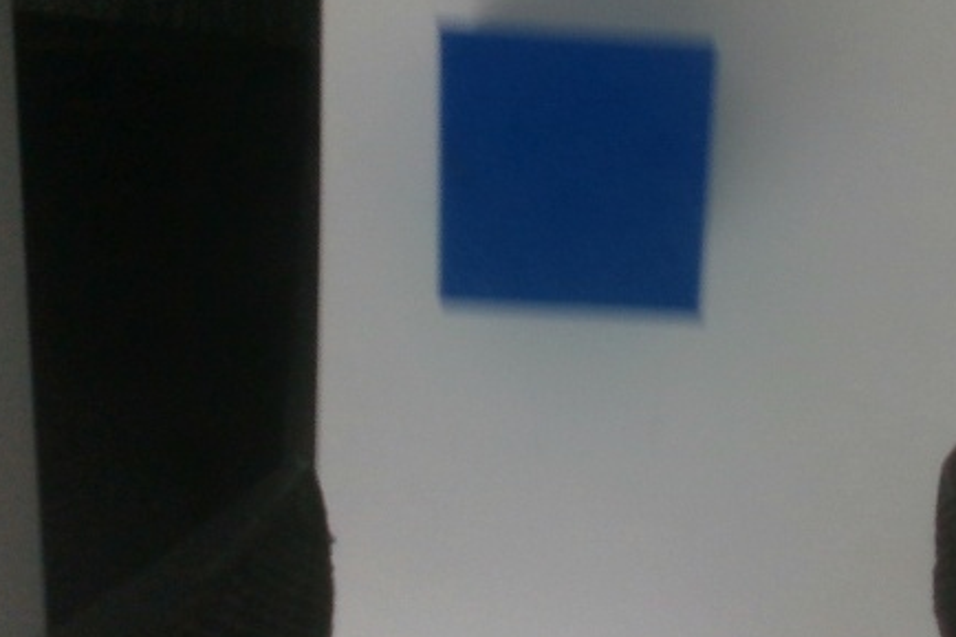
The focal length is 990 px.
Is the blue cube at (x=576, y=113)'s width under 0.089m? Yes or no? yes
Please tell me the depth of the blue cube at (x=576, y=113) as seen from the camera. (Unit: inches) around 7.0in
